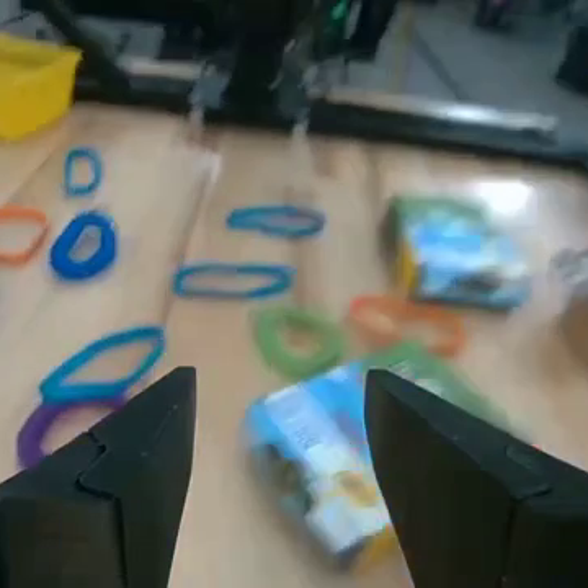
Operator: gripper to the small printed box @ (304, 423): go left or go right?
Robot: right
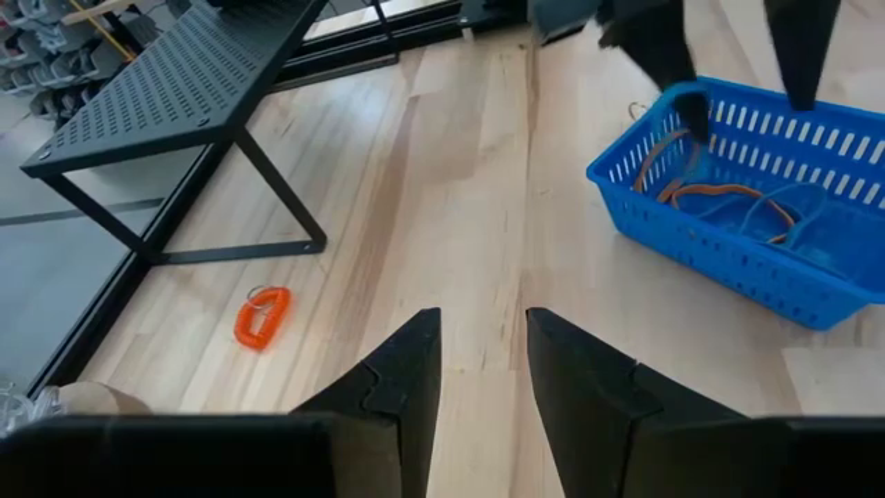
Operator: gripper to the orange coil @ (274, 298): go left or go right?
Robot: left
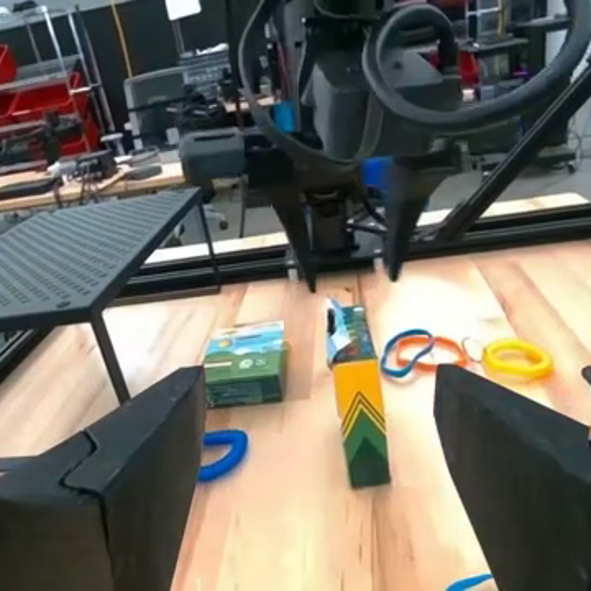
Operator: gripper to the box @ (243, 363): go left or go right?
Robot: left
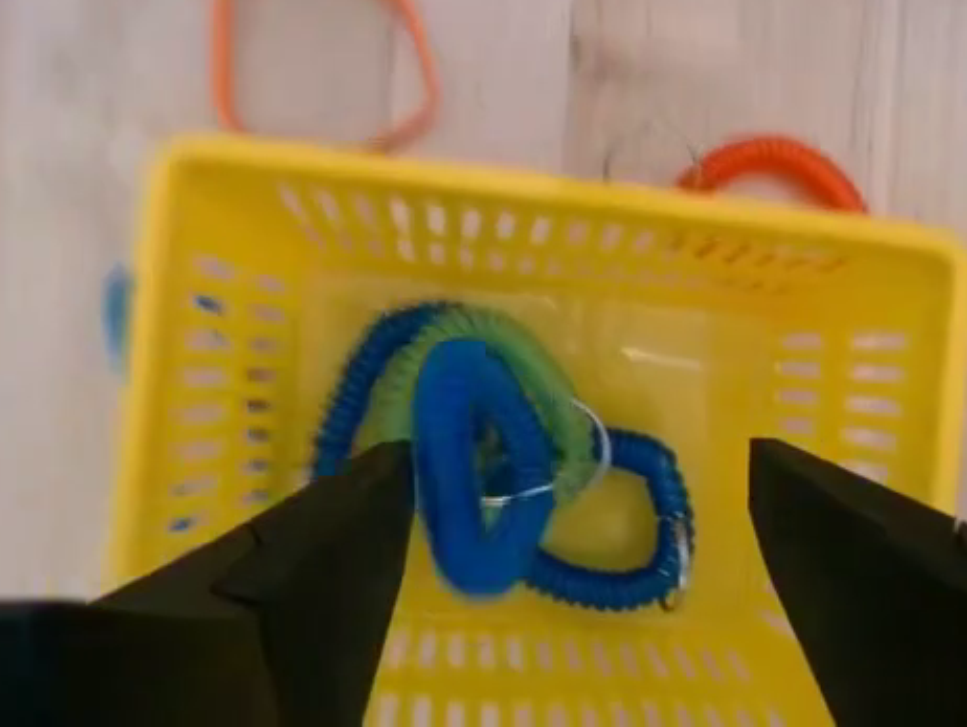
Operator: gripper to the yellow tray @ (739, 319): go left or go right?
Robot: right
